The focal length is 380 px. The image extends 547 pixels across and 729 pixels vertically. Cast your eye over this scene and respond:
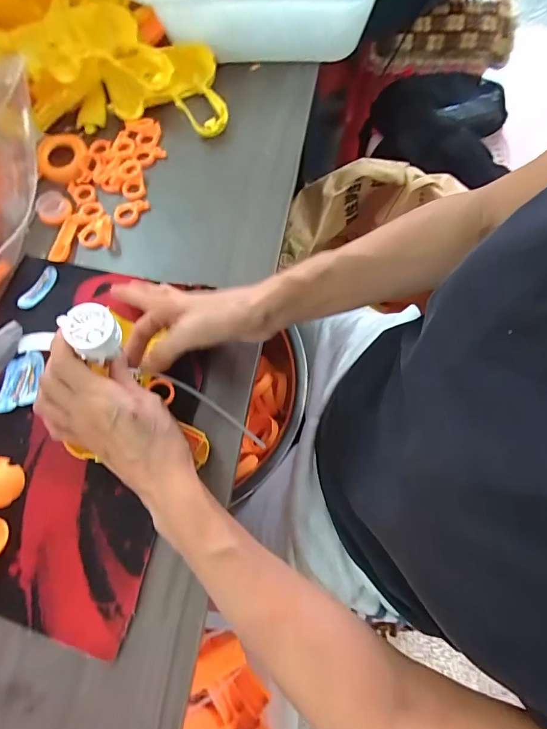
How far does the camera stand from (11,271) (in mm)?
397

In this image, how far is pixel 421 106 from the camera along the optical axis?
782 mm

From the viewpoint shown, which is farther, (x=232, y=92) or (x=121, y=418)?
(x=232, y=92)

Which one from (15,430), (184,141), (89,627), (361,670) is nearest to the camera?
(361,670)

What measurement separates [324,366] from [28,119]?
16.87 inches

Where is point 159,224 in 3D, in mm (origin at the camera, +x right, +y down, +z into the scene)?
(-127, -154, 428)

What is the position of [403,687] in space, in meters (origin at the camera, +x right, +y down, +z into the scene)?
(0.076, 0.191, 0.220)

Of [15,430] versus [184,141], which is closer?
[15,430]

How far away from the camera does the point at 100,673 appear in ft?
0.924

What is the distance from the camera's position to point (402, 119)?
0.777 m

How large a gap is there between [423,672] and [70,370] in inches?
12.15

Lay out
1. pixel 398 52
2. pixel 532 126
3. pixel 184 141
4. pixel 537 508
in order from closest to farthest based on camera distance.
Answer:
1. pixel 537 508
2. pixel 184 141
3. pixel 398 52
4. pixel 532 126

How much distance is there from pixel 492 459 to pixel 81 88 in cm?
53.4

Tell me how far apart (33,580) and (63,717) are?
0.325 ft

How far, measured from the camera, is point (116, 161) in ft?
1.440

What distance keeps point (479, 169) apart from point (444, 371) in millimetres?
682

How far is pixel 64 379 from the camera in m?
0.271

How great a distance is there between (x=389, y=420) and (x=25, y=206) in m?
0.451

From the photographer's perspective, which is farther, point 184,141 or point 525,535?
point 184,141

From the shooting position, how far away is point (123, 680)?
0.913 feet

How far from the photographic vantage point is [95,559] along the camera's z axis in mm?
306

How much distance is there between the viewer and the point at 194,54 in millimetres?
457

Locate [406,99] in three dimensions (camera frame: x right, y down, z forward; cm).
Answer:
(26.6, -52.6, 78.7)
